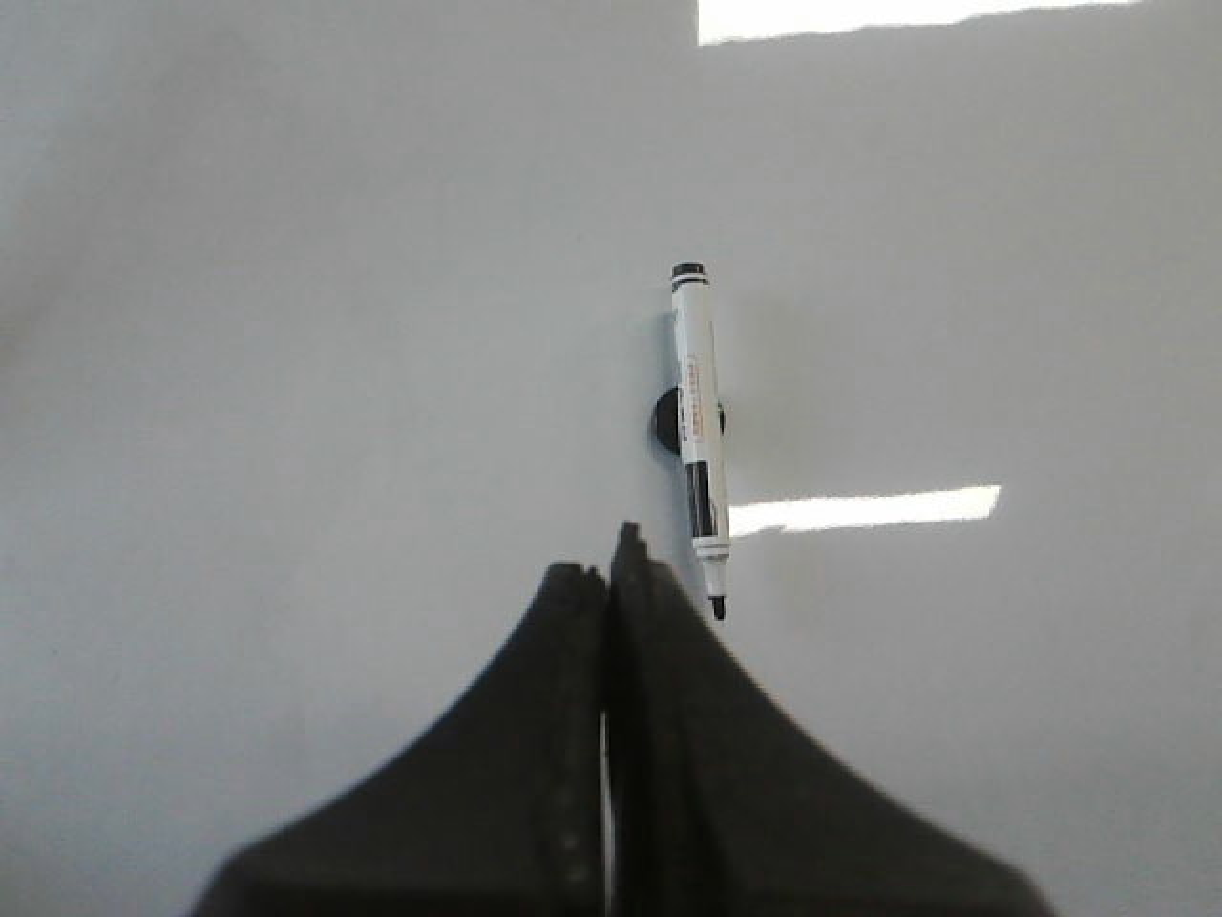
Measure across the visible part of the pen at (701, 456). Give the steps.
Real size ~ 13.8 cm
Opposite edges: (686, 262), (714, 616)
Size in the image = sqrt((714 - 686)**2 + (616 - 262)**2) = 355 px
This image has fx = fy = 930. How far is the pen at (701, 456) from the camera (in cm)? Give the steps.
Distance = focal length * real size / size in the image = 930 * 13.8 / 355 = 36.2 cm
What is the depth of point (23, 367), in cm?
39.3
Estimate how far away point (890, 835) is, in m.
0.064
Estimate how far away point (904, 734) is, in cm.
35.6
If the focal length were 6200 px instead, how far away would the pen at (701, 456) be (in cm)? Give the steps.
Distance = focal length * real size / size in the image = 6200 * 13.8 / 355 = 241.0 cm
